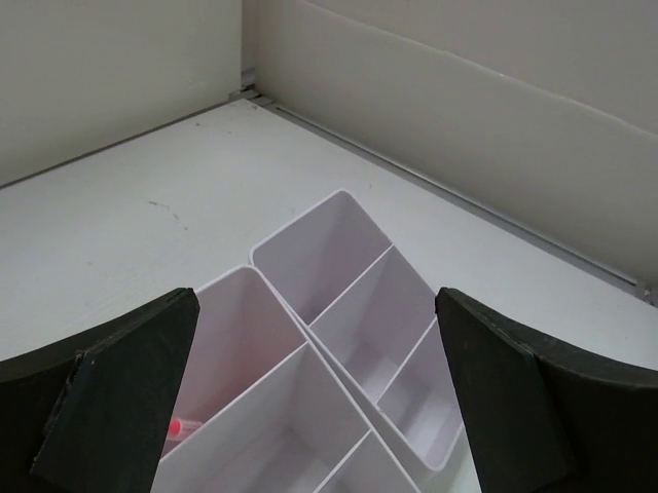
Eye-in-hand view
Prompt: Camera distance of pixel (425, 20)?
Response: 19.4 inches

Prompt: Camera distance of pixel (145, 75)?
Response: 19.7 inches

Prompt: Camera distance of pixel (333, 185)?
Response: 20.0 inches

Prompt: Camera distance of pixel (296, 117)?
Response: 26.3 inches

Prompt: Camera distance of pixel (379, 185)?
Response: 20.7 inches

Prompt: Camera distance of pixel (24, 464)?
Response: 2.7 inches

